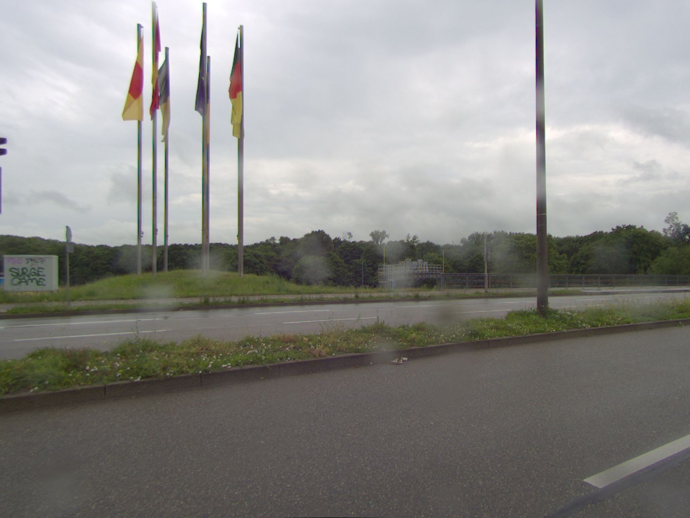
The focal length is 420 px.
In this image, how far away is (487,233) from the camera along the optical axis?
85.6 ft

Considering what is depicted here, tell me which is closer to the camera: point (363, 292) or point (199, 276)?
point (363, 292)

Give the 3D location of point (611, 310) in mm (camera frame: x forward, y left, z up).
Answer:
(10864, -6726, -1242)

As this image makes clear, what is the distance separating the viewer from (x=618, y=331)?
925cm

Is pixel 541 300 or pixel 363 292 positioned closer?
pixel 541 300

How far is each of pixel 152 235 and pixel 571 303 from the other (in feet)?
89.8

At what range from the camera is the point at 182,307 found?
17.0 metres

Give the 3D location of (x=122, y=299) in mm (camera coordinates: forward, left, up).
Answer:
(16376, 8706, -1516)

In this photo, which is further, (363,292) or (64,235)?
(363,292)

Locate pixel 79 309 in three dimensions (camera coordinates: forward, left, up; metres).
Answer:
(15.24, 9.67, -1.76)

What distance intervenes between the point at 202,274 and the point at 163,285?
7.25 m

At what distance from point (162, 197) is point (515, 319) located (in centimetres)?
3367

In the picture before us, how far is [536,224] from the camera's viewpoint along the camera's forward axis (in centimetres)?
967

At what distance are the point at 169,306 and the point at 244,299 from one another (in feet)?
10.1

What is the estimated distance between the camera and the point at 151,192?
98.1ft

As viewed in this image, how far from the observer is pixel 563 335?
8.57 m

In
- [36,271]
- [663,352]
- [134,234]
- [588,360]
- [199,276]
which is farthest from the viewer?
[134,234]

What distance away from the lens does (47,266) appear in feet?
67.3

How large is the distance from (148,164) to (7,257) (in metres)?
11.7

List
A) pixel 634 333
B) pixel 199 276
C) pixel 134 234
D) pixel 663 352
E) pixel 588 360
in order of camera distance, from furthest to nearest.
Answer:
pixel 134 234, pixel 199 276, pixel 634 333, pixel 663 352, pixel 588 360

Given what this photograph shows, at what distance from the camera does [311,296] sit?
65.3 feet

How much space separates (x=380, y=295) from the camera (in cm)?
2150

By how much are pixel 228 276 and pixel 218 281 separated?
5065 mm
